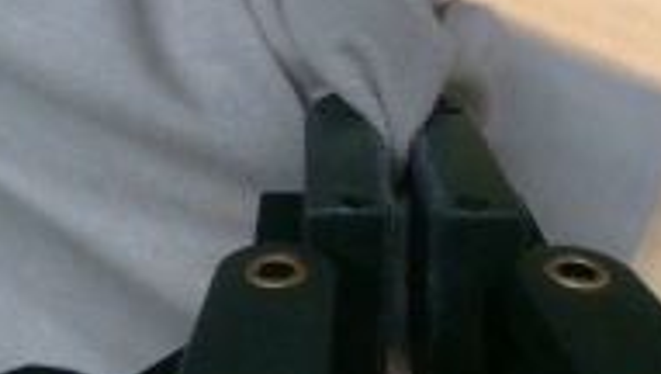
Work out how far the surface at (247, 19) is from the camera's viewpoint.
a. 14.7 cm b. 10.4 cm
b. 10.4 cm

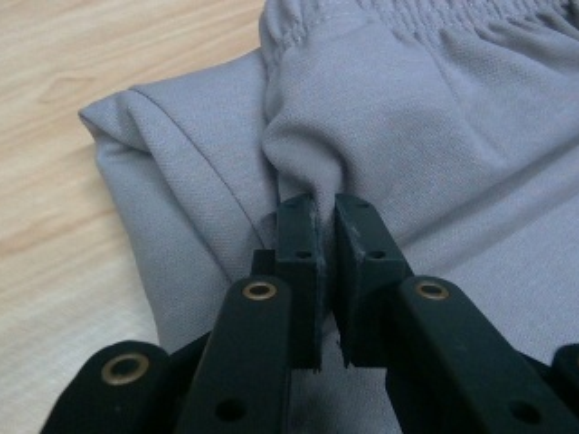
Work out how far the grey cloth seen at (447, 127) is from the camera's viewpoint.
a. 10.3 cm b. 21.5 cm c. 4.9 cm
a. 10.3 cm

